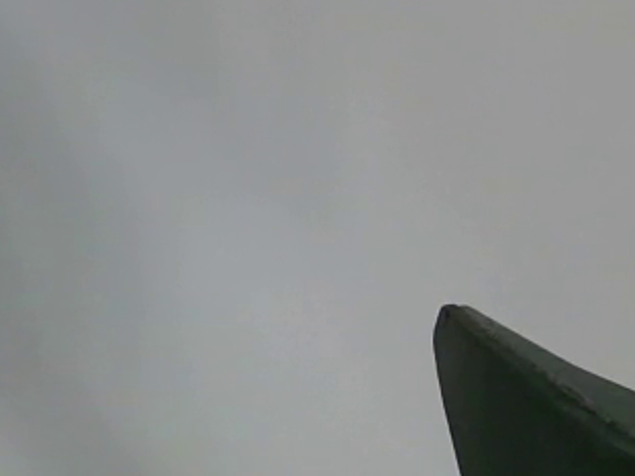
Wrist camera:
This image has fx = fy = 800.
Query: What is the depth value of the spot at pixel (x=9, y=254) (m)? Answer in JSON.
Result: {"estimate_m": 0.297}
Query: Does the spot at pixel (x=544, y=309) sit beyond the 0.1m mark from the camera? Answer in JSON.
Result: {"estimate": true}
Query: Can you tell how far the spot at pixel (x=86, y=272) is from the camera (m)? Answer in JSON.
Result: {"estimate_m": 0.301}
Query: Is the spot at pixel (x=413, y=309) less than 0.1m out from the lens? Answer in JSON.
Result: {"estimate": false}
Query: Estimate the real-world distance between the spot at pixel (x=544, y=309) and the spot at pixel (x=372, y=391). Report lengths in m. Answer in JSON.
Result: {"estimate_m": 0.073}
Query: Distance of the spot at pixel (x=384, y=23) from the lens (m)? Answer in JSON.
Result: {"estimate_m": 0.288}
